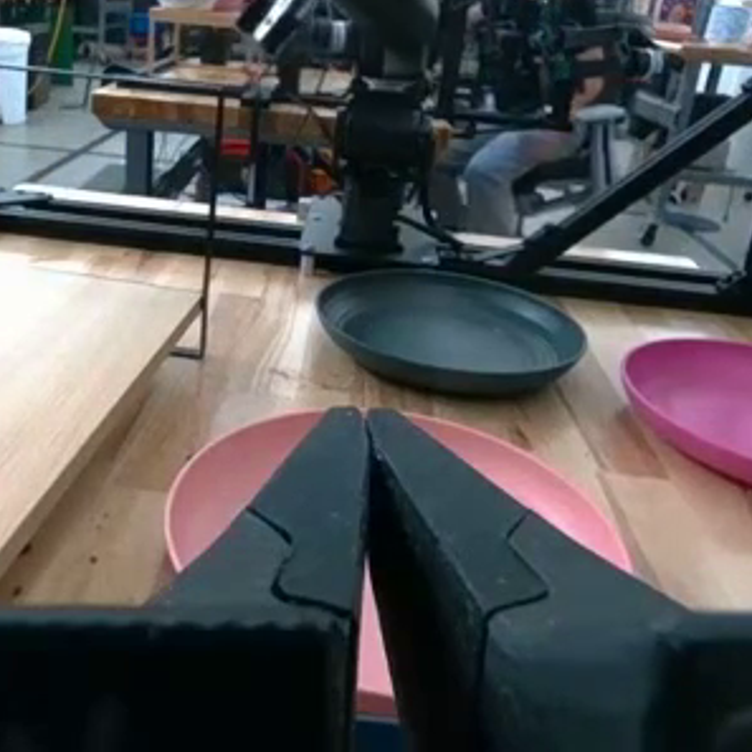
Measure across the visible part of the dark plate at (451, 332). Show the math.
True size ≈ 19.1 cm
Edge pixels: (316, 307), (577, 359)
Apparent size = √((577 − 316)² + (359 − 307)²) = 266 px
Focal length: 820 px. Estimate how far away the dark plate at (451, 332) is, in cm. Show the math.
Depth = focal length × true size ÷ apparent size = 820 × 19.1 ÷ 266 = 58.9 cm
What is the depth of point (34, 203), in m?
0.83
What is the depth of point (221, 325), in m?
0.63
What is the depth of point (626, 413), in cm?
54.7
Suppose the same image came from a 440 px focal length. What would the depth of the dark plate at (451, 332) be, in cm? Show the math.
Depth = focal length × true size ÷ apparent size = 440 × 19.1 ÷ 266 = 31.6 cm
